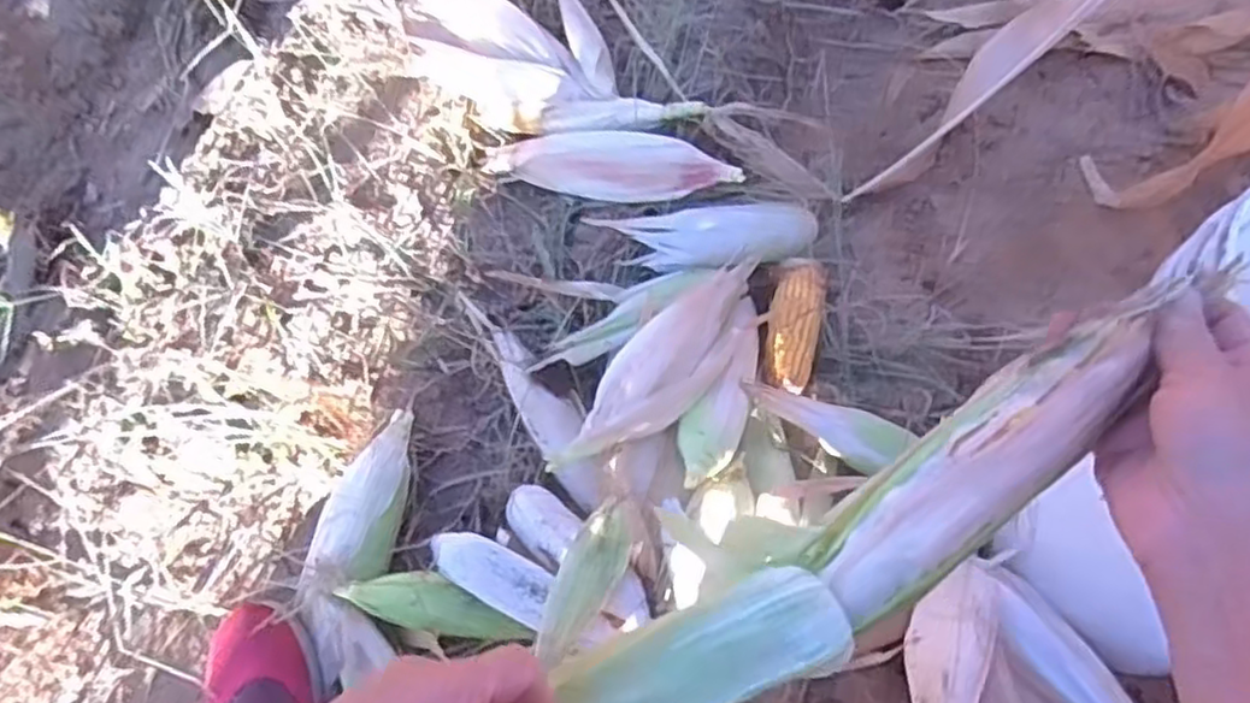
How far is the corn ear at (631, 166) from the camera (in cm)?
90.7
